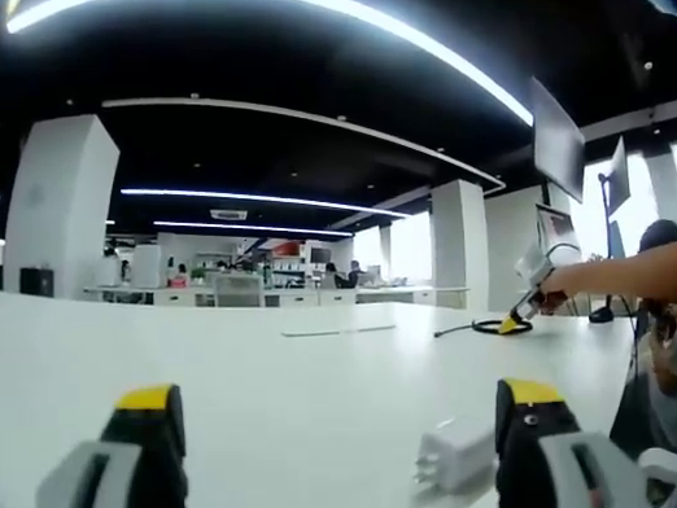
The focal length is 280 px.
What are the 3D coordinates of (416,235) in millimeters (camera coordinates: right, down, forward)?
(1799, -436, 6097)

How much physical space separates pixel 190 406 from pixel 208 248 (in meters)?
6.075

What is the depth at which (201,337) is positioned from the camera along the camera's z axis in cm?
52.4

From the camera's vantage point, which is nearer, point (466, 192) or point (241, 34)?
point (241, 34)

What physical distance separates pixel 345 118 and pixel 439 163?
84.28 inches

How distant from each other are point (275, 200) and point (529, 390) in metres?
5.532

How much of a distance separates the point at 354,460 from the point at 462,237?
4.946 metres

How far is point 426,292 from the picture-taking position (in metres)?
3.380

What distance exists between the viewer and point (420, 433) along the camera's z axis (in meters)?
0.183

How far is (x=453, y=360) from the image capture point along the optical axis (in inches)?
14.68

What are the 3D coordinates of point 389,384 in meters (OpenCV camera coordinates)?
(0.063, 0.158, 0.302)

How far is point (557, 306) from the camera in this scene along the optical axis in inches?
16.54

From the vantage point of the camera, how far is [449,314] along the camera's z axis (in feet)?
2.809

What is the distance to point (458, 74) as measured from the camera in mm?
2227

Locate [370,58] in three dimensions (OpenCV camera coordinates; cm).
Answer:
(31.1, -187.2, 212.4)

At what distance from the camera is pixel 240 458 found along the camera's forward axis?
0.477 feet

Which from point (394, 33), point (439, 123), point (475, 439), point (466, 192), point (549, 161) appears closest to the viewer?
point (475, 439)

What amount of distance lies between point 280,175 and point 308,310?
3905 mm

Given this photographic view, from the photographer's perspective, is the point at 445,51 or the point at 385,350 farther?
the point at 445,51

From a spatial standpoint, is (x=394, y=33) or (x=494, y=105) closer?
(x=394, y=33)

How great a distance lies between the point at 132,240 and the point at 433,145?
655.3 cm

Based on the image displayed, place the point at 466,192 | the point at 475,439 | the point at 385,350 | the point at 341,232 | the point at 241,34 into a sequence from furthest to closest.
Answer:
the point at 341,232 > the point at 466,192 > the point at 241,34 > the point at 385,350 > the point at 475,439

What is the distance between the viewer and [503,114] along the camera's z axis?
2766 millimetres
